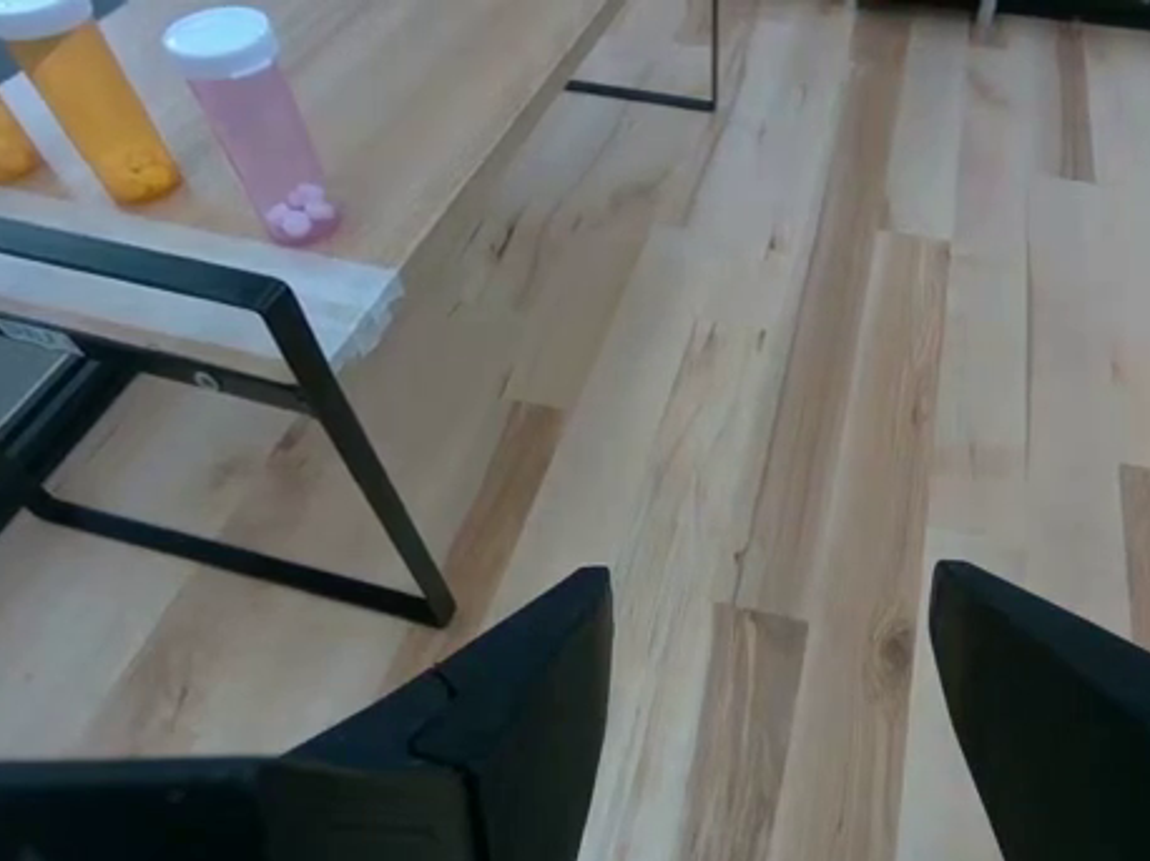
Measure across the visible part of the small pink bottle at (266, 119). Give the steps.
Physical span ≈ 2.3 cm
Endpoints: (222, 144), (294, 104)
Apparent span = √((294 − 222)² + (144 − 104)²) = 82 px
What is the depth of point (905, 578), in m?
0.352
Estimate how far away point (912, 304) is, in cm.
45.2
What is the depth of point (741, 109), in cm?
56.4
